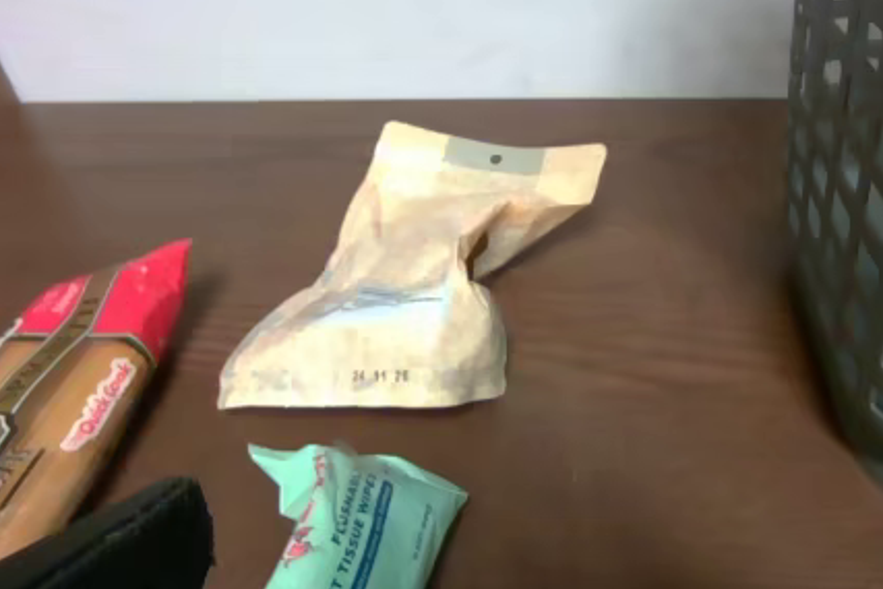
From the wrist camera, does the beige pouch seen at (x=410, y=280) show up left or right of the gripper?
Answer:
left
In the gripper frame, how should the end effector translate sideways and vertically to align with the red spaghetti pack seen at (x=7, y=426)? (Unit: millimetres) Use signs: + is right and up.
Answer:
-210, -99
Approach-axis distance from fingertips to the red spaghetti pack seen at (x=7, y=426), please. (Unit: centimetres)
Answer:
14.4
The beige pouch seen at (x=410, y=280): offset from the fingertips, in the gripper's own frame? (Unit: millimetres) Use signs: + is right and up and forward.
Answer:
-59, -76, 232
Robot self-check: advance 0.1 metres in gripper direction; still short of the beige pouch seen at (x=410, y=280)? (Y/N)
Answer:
Y
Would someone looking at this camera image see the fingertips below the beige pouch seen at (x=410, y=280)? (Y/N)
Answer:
Y
